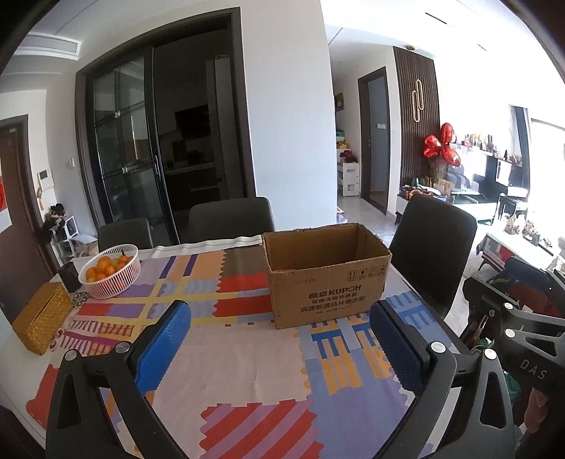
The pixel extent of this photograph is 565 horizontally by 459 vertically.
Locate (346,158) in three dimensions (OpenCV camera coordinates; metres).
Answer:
(1.182, -1.442, 3.506)

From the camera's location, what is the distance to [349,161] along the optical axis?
11.406ft

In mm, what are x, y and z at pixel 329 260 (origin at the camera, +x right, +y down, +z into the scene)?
(124, 51, 525)

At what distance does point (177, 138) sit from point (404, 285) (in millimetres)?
3795

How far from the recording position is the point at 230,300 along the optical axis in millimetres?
510

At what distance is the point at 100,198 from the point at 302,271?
6.787 ft

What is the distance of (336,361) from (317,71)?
63.38 inches

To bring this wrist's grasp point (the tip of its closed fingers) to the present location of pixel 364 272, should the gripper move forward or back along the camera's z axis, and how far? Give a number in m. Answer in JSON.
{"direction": "forward", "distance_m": 0.239}

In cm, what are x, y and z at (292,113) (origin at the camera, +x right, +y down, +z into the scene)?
(8.3, -85.2, 128.2)

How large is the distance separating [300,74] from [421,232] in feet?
4.071

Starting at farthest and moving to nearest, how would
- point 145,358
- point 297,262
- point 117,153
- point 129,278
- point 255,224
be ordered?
1. point 117,153
2. point 255,224
3. point 129,278
4. point 297,262
5. point 145,358

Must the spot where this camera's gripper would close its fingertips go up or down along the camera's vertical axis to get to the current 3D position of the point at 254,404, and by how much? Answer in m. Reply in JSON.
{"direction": "down", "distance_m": 0.229}

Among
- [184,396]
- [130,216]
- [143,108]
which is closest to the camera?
[184,396]

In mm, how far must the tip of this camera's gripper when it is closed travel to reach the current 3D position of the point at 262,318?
352

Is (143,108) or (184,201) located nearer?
(143,108)

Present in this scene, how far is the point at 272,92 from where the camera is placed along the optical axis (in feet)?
3.944

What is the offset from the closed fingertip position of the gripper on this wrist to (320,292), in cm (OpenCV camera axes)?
(7.3, 6.0, 24.9)

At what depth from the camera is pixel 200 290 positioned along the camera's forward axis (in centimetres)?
54.8

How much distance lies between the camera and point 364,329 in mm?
393

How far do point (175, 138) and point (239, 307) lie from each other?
3.619 metres

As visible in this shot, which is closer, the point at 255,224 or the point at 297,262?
the point at 297,262

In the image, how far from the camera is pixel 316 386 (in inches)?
11.70

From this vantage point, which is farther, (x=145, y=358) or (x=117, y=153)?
(x=117, y=153)

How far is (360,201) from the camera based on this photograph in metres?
3.434

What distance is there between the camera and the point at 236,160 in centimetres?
152.9

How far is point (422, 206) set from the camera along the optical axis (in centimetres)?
77.6

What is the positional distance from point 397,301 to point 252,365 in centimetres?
35.4
